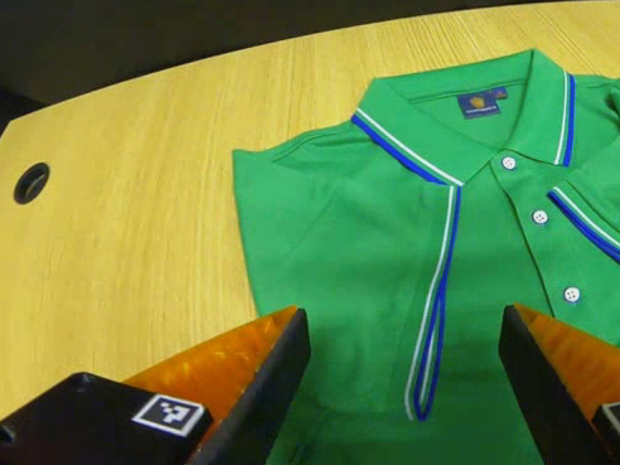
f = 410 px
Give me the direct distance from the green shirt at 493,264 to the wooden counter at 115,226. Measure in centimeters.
Approximately 25.9 cm.
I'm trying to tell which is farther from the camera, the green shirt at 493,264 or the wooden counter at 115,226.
The wooden counter.
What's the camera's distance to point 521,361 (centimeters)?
Approximately 11.8 cm.
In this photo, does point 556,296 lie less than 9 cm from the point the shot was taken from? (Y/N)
N.
